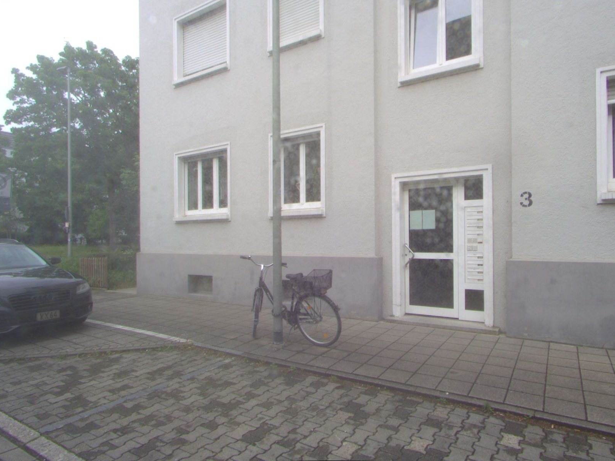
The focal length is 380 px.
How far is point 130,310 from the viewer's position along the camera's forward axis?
25.0ft

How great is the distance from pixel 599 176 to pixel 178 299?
317 inches

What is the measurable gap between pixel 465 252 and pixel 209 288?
5.66 meters

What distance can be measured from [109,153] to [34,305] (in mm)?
22784

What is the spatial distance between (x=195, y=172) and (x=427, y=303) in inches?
255

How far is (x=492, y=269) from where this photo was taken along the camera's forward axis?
526 cm

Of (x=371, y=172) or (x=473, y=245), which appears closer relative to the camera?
(x=473, y=245)

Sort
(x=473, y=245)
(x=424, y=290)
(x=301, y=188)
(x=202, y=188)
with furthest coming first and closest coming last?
1. (x=202, y=188)
2. (x=301, y=188)
3. (x=424, y=290)
4. (x=473, y=245)

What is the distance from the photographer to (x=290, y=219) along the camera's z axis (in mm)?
7202

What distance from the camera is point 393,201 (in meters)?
6.17

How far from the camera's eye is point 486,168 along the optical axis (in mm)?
5333

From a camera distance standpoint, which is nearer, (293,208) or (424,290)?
(424,290)

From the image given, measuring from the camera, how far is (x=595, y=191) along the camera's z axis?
14.8ft

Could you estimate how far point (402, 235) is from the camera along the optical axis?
20.2 feet

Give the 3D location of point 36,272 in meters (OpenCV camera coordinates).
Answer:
(-4.06, 0.61, 5.95)

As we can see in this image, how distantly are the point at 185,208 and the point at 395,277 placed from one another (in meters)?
5.53

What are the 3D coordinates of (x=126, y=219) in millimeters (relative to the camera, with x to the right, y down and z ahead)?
(-15396, -874, 33367)

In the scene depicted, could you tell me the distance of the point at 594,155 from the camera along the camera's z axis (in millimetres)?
4512

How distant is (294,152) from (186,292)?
3921 millimetres

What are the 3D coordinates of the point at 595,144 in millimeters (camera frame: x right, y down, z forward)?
(3582, -1027, 4499)

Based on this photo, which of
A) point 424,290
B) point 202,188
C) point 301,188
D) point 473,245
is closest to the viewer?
point 473,245

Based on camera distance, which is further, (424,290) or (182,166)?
(182,166)

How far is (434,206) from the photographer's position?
5963mm
